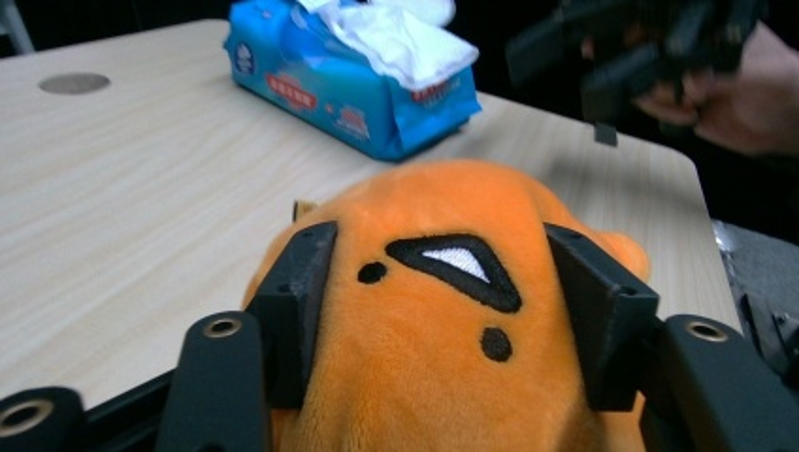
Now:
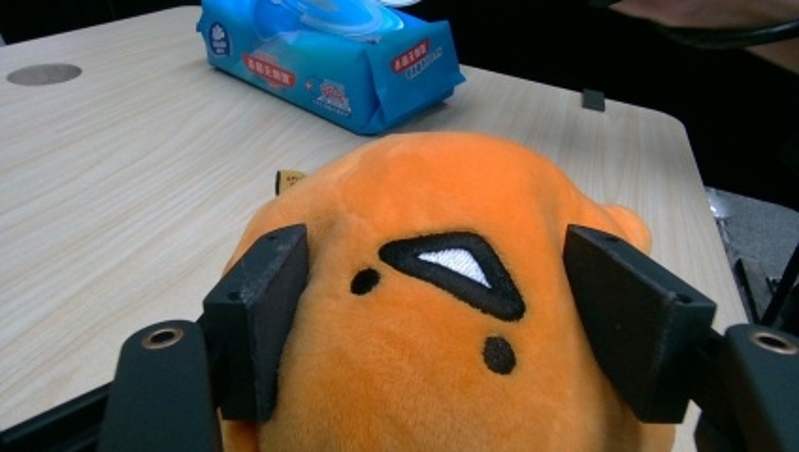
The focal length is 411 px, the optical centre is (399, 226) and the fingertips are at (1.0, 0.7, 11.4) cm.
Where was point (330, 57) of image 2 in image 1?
[352, 84]
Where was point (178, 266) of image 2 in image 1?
[196, 284]
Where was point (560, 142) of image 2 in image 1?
[573, 175]
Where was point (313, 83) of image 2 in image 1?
[334, 107]
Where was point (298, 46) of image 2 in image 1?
[322, 71]
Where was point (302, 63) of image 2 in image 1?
[324, 87]
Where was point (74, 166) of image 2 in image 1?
[99, 178]
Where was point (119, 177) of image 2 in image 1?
[143, 191]
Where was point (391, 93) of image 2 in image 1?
[409, 121]
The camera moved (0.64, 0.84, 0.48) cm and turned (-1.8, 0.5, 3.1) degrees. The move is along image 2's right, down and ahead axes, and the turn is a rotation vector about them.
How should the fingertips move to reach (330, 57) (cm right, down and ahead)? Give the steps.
Match in image 1: (352, 84)
Lens distortion: small
Corrected for the turn = (352, 84) rotated by (1.8, -0.5, -3.1) degrees = (340, 72)
Parallax in y = 72 − 57 = 15 px
Pixels from centre = 72 − 226 = -154 px
Depth = (focal length × move down − pixels from centre × move ahead) / parallax = (411 × 0.84 − (-154) × 0.48) / 15 = (345.24 − (-73.92)) / 15 = 419.16 / 15 = 27.9 cm
Right of the camera = (x − centre x) × depth / focal length = (330 − 399) × 27.9 / 411 = -4.7 cm
Down from the camera = (y − centre y) × depth / focal length = (57 − 226) × 27.9 / 411 = -11.5 cm
From the fingertips = (right, down, depth) − fingertips = (-4.7, -11.5, 27.9) − (1.0, 0.7, 11.4) = (-5.7, -12.2, 16.5) cm
Is that point where the fingertips would close? no
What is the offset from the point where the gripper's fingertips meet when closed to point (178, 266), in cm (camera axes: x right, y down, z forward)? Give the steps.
Match in image 1: (196, 284)
Lens distortion: small
Corrected for the turn = (196, 284) rotated by (1.8, -0.5, -3.1) degrees = (196, 282)
Parallax in x = 196 − 178 = 18 px
Pixels from centre = 196 − 399 = -203 px
Depth = (focal length × move right − pixels from centre × move ahead) / parallax = (411 × 0.64 − (-203) × 0.48) / 18 = (263.04 − (-97.44)) / 18 = 360.48 / 18 = 20.0 cm
Right of the camera ≈ -10.9 cm
Down from the camera ≈ 2.0 cm
From the fingertips = (right, down, depth) − fingertips = (-10.9, 2.0, 20.0) − (1.0, 0.7, 11.4) = (-11.9, 1.3, 8.6) cm
Is that point where the fingertips would close? no
